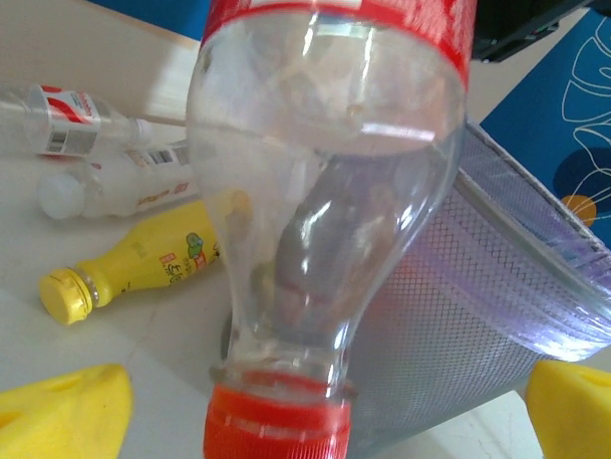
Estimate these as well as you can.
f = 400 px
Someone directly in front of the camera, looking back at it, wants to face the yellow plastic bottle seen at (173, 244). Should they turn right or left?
right
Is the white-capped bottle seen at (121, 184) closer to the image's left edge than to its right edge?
yes
